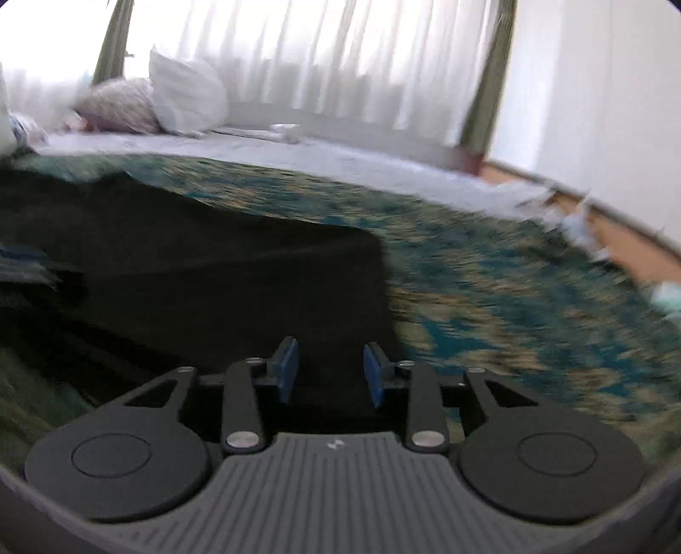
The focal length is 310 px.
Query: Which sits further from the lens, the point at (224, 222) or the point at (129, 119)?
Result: The point at (129, 119)
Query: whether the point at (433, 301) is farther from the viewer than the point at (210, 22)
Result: No
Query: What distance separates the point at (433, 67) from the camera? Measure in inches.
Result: 58.2 inches
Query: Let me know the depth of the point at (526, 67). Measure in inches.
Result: 45.4 inches
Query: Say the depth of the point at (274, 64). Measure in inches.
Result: 56.1 inches
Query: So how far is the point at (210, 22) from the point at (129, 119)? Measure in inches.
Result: 35.3 inches
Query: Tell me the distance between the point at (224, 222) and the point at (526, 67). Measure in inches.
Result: 67.0 inches
